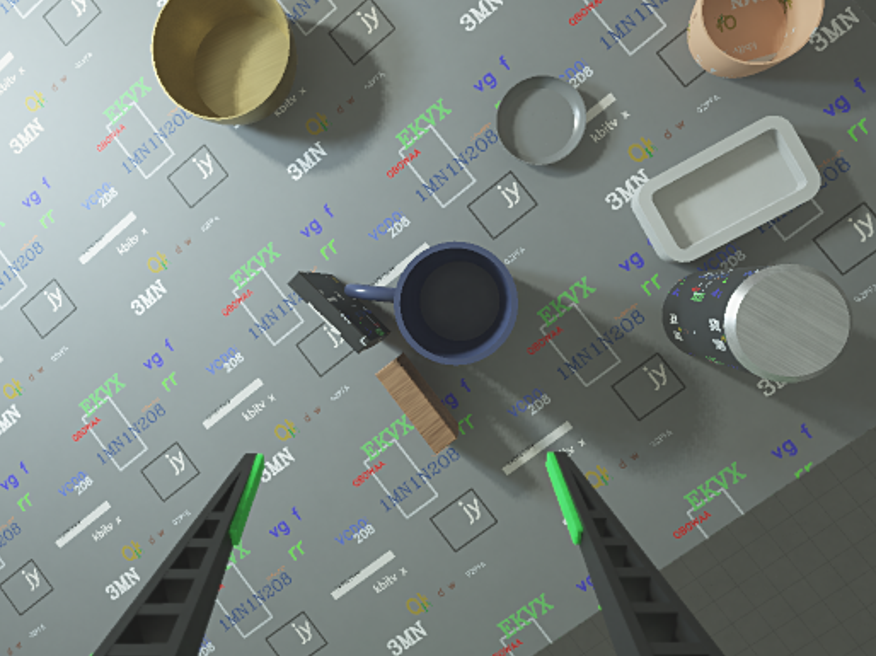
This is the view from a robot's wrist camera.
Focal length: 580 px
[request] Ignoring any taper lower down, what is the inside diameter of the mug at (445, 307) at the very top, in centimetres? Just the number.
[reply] 7
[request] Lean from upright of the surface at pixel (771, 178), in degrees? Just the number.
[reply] 90
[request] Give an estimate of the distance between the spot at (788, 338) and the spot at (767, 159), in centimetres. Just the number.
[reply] 17
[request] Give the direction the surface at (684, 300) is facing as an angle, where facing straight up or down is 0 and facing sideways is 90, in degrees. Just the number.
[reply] 90
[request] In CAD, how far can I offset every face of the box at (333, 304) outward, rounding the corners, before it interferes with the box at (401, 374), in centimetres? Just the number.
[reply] 2
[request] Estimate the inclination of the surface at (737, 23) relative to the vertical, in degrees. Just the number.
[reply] 90
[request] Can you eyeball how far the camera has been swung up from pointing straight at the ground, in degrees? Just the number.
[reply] 5
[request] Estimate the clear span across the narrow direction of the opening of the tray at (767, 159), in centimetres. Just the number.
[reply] 5
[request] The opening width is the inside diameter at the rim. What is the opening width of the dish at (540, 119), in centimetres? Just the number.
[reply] 7
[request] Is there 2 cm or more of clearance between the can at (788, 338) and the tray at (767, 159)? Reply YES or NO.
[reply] NO
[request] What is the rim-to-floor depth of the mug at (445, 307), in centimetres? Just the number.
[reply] 8
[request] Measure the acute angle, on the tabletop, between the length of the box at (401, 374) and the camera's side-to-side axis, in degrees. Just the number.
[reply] 52
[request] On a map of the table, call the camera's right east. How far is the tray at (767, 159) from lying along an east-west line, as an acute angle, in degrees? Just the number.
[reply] 28
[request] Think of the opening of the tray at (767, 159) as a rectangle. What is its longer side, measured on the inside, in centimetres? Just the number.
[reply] 10
